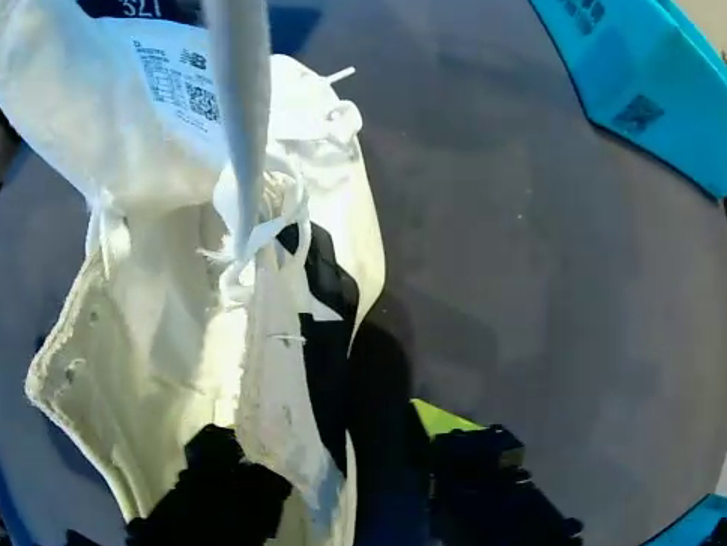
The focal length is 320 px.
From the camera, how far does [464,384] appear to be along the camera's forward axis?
6.26 inches

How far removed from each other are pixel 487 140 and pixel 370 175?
0.294ft

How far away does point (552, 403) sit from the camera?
0.516ft

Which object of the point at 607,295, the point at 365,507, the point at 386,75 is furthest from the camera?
the point at 386,75

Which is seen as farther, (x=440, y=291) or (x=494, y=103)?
(x=494, y=103)

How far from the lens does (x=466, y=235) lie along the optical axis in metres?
0.178

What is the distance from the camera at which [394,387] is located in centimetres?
15.8

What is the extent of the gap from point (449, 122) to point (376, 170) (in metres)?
0.069

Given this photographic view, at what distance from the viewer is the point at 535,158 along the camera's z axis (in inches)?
7.65

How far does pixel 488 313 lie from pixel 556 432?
0.093 m

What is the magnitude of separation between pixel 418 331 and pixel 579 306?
0.113m

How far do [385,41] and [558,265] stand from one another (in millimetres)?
221

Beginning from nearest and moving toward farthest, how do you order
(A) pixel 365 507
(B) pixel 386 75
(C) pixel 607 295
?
1. (A) pixel 365 507
2. (C) pixel 607 295
3. (B) pixel 386 75

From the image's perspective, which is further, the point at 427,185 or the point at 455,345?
the point at 427,185

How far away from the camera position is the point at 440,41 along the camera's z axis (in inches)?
8.64

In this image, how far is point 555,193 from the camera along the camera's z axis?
18.9cm

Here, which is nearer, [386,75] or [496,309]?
[496,309]

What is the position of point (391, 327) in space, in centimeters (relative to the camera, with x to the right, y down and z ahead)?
(1.5, 2.8, 16.4)

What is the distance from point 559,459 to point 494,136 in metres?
0.223

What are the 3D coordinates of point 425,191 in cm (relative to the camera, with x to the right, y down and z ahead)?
(3.7, -4.9, 18.3)

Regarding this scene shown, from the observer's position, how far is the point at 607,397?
0.159 metres

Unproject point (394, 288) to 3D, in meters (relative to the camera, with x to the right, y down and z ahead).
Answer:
(0.017, 0.008, 0.169)

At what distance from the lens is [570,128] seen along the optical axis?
0.675 ft
